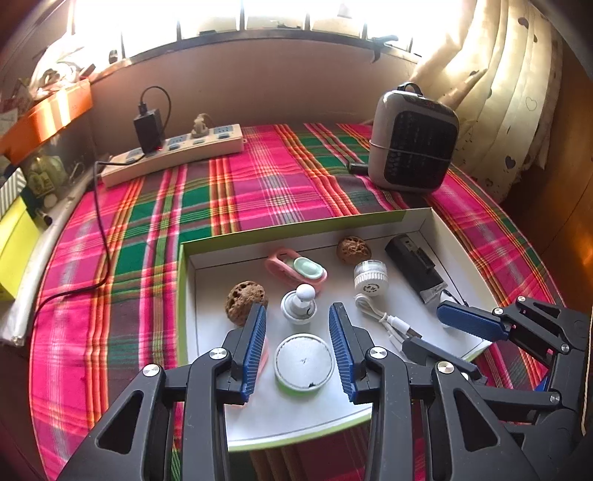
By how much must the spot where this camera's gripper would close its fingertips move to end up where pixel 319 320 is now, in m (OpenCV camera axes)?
(0.017, 0.016, 0.033)

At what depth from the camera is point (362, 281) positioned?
0.162 metres

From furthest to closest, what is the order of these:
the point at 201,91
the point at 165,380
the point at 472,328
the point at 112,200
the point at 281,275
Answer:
the point at 201,91, the point at 112,200, the point at 281,275, the point at 472,328, the point at 165,380

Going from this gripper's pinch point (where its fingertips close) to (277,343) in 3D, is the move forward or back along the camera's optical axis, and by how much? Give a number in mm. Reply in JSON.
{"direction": "forward", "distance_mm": 21}

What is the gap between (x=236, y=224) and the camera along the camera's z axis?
0.223 meters

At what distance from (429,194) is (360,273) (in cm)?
21.2

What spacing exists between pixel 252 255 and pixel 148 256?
4.29 inches

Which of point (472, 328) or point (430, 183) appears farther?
point (430, 183)

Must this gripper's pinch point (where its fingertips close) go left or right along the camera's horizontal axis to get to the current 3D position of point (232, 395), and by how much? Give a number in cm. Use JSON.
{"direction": "left", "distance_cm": 2.2}

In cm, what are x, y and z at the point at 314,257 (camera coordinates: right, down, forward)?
(1.5, 0.5, 20.0)

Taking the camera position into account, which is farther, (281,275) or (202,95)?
(202,95)

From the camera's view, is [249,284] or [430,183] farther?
[430,183]

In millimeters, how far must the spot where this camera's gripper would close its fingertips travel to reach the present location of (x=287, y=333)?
36

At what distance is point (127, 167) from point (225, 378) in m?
0.363

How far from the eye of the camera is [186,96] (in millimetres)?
367

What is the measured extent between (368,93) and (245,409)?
61.9cm

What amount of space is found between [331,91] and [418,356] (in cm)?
53.7

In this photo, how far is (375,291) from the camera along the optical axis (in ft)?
0.556

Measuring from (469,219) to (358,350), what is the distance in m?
0.301

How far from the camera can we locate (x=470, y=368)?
0.080 meters

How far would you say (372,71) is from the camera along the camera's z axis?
395 millimetres

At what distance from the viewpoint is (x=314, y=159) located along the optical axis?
0.322 metres

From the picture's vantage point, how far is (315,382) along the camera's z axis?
0.351 ft

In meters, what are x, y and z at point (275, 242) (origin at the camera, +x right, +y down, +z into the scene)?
(-0.017, -0.007, 0.187)

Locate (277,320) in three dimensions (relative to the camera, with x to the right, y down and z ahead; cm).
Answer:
(-1.4, 5.1, 16.2)

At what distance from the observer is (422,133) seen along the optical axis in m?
0.209

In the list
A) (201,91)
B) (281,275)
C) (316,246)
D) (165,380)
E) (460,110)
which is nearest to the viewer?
(165,380)
